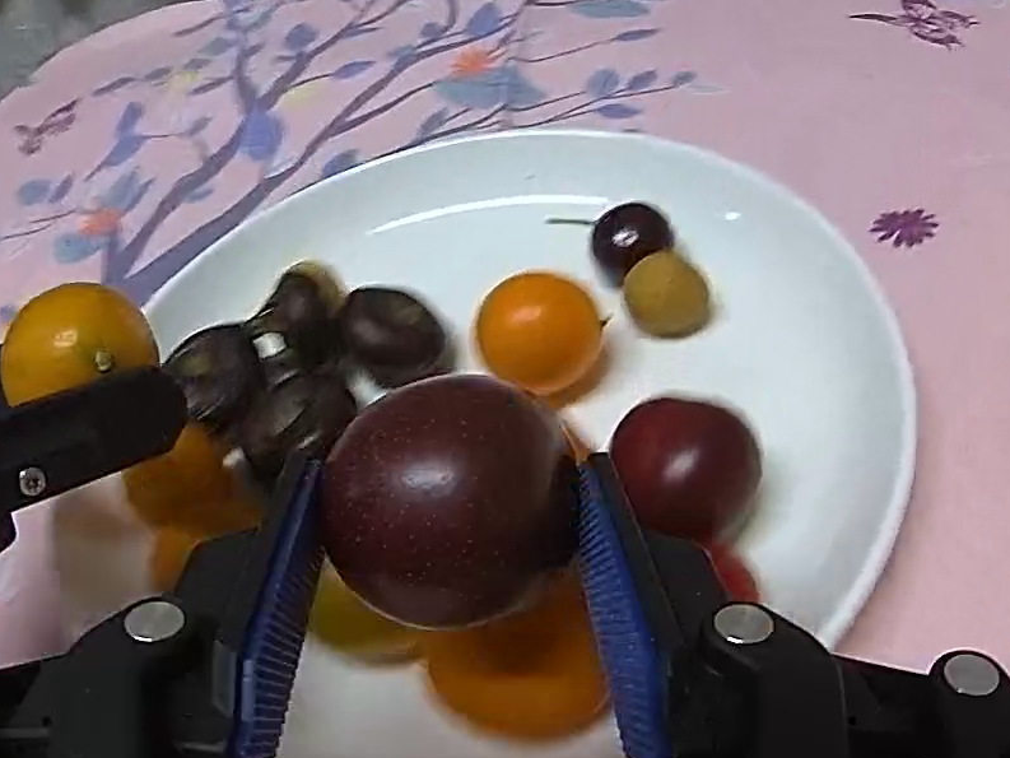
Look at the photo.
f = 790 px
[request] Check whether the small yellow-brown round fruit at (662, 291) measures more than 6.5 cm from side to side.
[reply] no
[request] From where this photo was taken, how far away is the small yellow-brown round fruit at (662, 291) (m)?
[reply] 0.238 m
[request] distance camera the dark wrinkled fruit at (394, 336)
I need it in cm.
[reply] 24.5 cm
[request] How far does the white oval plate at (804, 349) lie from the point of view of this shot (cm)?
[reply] 21.7 cm
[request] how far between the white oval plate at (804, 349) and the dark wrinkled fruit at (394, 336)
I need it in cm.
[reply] 12.6 cm
